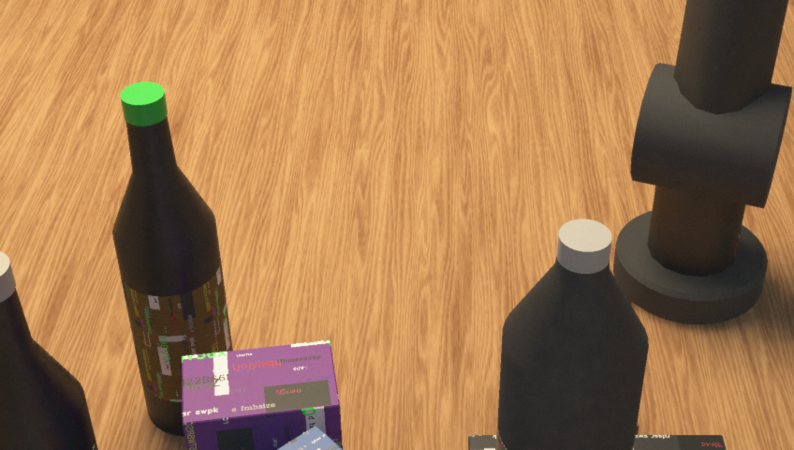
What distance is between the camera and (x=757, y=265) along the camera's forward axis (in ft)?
3.610

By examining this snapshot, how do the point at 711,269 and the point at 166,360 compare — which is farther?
the point at 711,269

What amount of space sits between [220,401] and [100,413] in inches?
10.24

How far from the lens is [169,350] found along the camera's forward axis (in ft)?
3.072

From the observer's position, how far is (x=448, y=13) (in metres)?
1.556

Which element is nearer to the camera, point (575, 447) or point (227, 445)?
point (575, 447)

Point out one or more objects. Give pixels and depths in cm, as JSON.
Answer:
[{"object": "bottle", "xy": [572, 354], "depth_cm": 70.5}]

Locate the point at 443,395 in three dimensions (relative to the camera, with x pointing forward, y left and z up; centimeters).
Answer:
(102.8, -3.9, -14.2)

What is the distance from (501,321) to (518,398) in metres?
0.363

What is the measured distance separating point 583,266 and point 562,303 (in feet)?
0.089

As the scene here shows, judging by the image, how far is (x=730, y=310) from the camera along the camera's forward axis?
3.554ft

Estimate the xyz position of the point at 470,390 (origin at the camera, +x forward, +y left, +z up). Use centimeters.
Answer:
(103.2, -6.2, -13.9)

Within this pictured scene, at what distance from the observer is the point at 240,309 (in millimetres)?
1116

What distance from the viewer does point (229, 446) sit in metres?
0.800

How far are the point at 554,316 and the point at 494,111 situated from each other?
692mm

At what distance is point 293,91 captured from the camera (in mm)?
1413

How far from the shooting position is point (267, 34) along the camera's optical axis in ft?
4.988

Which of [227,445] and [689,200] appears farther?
[689,200]
